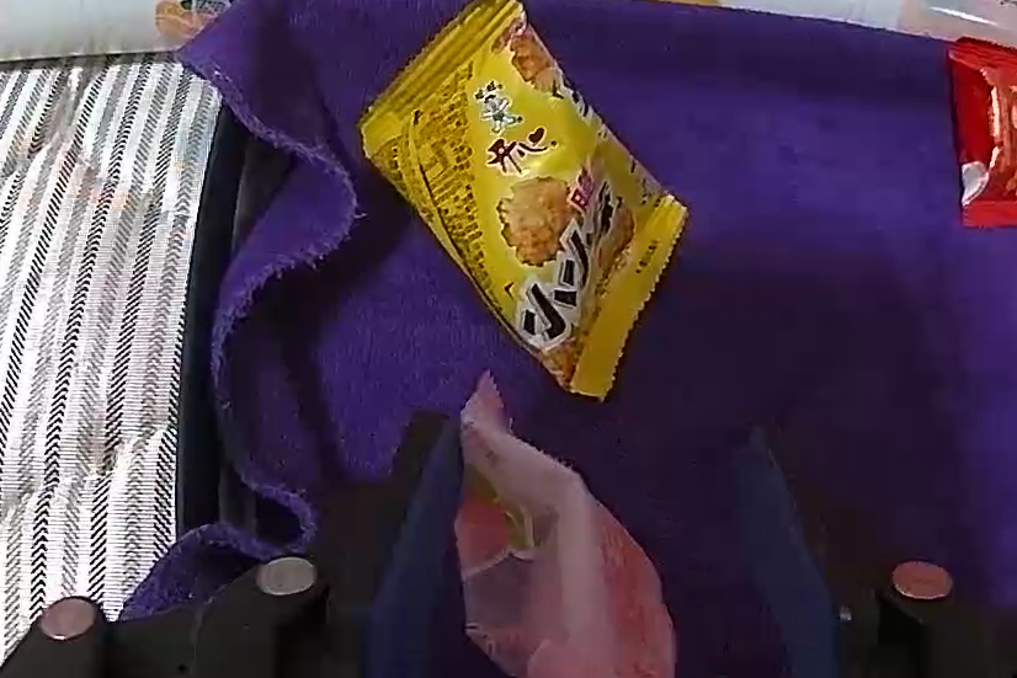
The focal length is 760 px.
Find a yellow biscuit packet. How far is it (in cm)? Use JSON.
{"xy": [564, 233], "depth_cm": 16.2}
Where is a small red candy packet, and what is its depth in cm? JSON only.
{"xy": [1002, 94], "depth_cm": 24.6}
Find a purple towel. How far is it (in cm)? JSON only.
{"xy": [899, 350], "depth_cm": 20.8}
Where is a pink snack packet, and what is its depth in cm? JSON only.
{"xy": [516, 566], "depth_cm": 11.6}
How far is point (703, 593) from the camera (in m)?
0.154
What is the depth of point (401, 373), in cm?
16.7
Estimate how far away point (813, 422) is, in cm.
18.6
